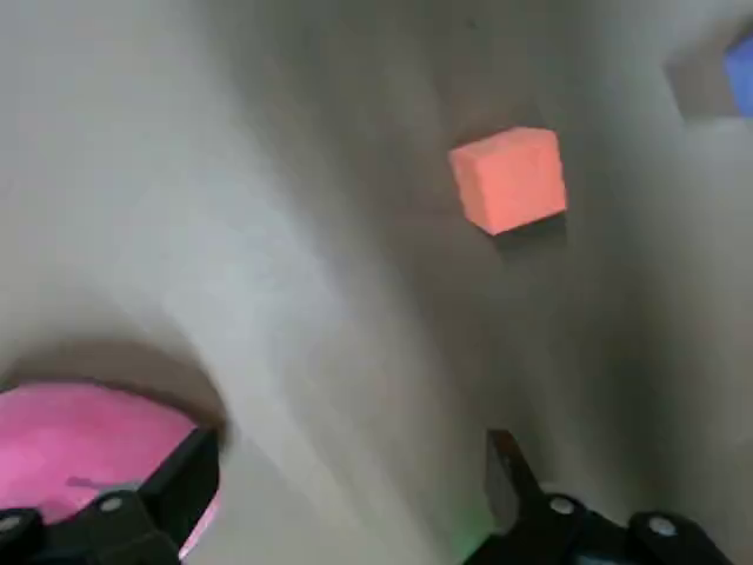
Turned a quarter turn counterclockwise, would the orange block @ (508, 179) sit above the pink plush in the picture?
yes
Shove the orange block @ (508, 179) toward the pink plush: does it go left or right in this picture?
left
